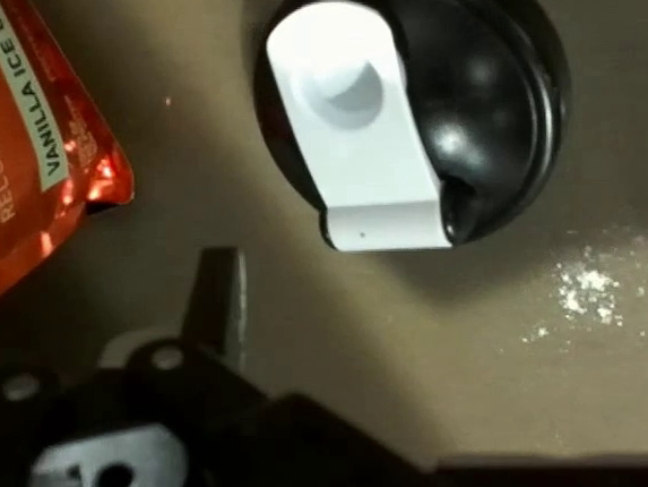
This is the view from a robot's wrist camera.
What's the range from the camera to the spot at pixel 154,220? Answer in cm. About 33.4 centimetres.
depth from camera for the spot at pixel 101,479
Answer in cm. About 11.6 centimetres.
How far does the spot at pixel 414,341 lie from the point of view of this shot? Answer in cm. About 31.7 centimetres.
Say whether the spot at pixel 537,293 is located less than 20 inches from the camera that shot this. Yes.
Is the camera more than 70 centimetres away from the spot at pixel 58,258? No.
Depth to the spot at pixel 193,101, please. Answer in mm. About 293 millimetres.
